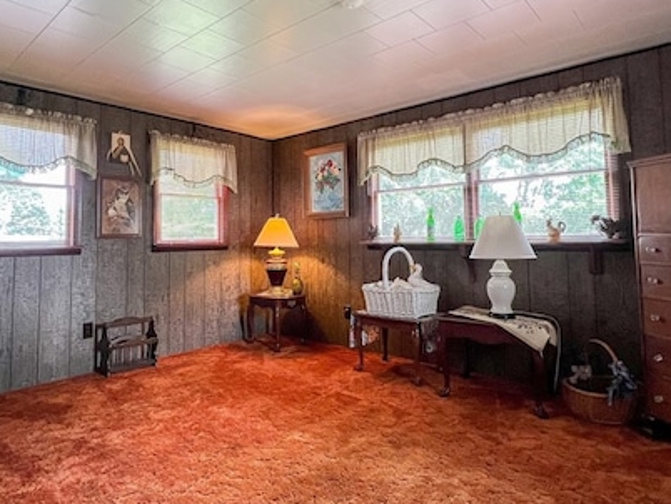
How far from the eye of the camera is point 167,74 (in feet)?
9.76

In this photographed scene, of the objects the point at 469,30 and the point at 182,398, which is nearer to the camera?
the point at 469,30

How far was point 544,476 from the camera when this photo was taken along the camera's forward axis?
214cm

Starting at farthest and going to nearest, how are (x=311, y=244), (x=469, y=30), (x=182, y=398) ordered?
(x=311, y=244) > (x=182, y=398) > (x=469, y=30)

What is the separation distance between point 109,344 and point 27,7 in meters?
2.43

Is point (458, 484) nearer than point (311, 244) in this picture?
Yes

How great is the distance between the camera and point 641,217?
98.7 inches

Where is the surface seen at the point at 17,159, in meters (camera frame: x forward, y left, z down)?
(3.07, 2.30, -0.68)

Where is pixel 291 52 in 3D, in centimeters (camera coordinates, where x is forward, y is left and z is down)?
(269, 28, -126)

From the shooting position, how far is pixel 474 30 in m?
2.46

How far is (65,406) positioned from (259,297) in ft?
6.04

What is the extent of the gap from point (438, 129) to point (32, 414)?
3482mm

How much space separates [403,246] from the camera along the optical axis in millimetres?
3950

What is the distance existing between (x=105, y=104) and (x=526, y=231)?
138 inches

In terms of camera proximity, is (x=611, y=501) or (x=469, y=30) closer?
(x=611, y=501)

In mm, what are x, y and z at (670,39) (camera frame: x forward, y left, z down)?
(2666, -1989, -1282)

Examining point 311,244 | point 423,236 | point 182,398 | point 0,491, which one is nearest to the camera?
point 0,491

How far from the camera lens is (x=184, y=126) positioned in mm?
4150

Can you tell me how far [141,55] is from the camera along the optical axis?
266 cm

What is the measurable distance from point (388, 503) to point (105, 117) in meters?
3.46

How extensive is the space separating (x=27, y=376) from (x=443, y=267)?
10.7ft

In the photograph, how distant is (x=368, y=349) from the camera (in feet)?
13.9

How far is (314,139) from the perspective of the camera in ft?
15.2
